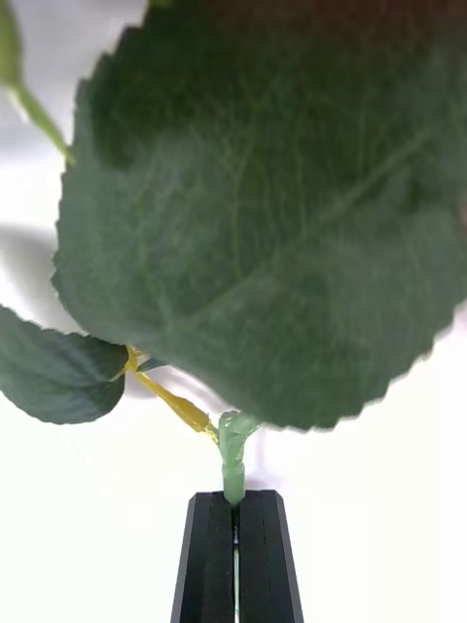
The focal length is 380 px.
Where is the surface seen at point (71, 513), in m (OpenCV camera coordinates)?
(-0.055, 0.070, 0.132)

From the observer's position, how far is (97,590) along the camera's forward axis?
0.492ft

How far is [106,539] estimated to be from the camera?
0.447ft

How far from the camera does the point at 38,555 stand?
5.70 inches

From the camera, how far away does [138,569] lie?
0.141 meters

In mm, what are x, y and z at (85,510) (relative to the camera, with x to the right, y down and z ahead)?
(-49, 68, 130)

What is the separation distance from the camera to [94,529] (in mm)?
134

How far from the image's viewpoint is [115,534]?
0.134 m

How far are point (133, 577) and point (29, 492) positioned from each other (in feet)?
0.173

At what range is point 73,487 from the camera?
0.411 feet

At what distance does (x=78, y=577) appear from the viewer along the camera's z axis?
14.8 cm

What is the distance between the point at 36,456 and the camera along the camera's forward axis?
0.393 feet

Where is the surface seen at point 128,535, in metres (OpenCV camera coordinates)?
(-0.035, 0.079, 0.134)
